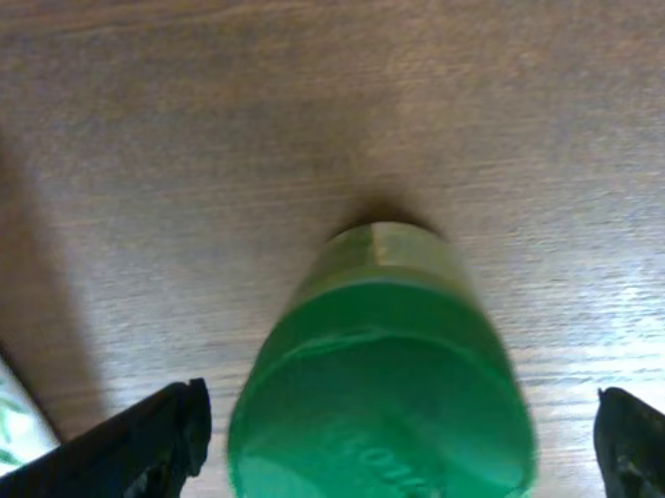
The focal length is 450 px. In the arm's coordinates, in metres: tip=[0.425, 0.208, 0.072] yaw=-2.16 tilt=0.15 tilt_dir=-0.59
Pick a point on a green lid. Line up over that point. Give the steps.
Green lid: at (380, 414)
Spot straight below the gripper: (388, 412)
Error right in the image ≈ -0.003 m
Error up in the image ≈ 0.006 m
Image right, in the arm's axes = (cos(yaw), sin(yaw)) = (cos(-2.16), sin(-2.16)) = (-0.556, -0.831)
Image up, in the arm's axes = (-sin(yaw), cos(yaw)) = (0.831, -0.556)
Move = error right · image right + error up · image up = -0.003 · (-0.556, -0.831) + 0.006 · (0.831, -0.556) = (0.007, -0.001) m
Target = tip + move = (0.425, 0.208) + (0.007, -0.001) = (0.432, 0.207) m
Length of the move = √(0.007² + (-0.001)²) = 0.007 m
Lined up already (within 0.02 m)? 0.007 < 0.02, so yes
